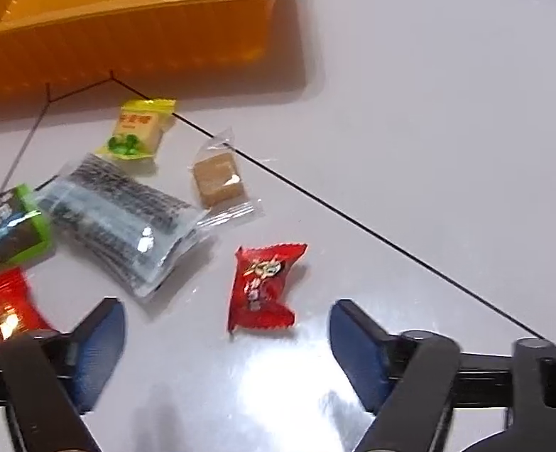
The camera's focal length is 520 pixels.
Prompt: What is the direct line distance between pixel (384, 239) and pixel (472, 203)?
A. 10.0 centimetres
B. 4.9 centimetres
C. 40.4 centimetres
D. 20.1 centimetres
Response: B. 4.9 centimetres

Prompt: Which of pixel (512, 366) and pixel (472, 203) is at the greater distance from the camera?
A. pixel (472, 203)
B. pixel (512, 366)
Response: A. pixel (472, 203)

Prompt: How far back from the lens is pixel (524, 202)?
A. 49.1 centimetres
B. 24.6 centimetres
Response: B. 24.6 centimetres

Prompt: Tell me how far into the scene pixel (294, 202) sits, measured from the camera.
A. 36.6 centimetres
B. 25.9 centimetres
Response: B. 25.9 centimetres

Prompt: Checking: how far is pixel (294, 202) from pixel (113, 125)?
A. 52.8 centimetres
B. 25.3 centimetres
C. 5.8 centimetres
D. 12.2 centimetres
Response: D. 12.2 centimetres

